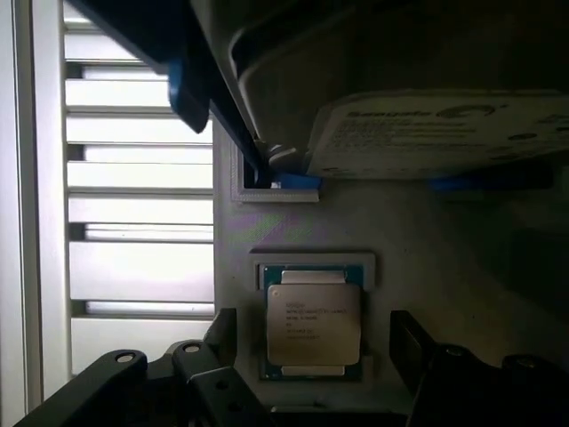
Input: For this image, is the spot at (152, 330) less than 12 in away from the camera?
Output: Yes.
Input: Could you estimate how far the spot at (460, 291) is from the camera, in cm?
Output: That's 16.8 cm.
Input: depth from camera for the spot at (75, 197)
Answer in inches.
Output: The spot at (75, 197) sits about 6.9 in away.
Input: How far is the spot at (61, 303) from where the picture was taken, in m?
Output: It's 0.179 m away.
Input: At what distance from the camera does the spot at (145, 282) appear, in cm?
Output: It's roughly 17.8 cm from the lens.
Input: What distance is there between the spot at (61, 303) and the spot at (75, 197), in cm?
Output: About 5.6 cm apart.
